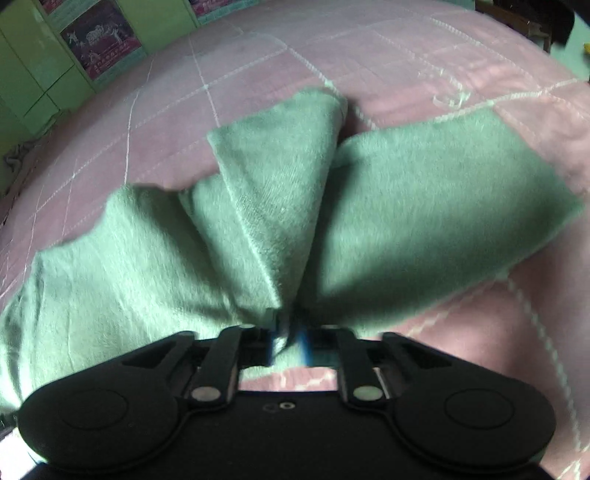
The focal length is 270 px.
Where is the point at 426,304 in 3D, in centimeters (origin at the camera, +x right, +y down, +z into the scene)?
(9.2, 3.9, 15.4)

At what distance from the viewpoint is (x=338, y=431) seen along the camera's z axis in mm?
44

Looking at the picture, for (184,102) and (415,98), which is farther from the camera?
(184,102)

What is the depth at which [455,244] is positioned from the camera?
16.4 centimetres

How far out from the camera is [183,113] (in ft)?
1.282

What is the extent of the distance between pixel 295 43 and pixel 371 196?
43.8 centimetres

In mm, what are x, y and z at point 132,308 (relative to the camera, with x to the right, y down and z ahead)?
(-141, 59, 214)

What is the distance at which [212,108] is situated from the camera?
365mm

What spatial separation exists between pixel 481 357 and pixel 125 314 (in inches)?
11.56

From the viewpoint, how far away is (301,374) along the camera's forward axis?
5.74 inches

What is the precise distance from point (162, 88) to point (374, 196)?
1.953ft

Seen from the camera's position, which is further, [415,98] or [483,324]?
[415,98]

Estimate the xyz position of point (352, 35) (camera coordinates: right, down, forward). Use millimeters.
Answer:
(130, -408, 391)

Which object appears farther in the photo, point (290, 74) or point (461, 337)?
point (290, 74)

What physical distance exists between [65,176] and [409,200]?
72.6cm

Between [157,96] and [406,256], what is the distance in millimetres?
611

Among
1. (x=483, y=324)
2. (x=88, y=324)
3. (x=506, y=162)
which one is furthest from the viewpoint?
(x=88, y=324)

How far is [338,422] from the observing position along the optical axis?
46mm

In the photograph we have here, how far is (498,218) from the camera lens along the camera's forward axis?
160 mm

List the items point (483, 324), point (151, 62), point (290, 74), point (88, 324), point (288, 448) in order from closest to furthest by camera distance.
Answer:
point (288, 448)
point (483, 324)
point (88, 324)
point (290, 74)
point (151, 62)

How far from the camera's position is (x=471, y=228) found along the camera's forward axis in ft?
0.541

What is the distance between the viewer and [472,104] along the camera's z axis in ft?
0.747

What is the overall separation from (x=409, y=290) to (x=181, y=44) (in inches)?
46.93
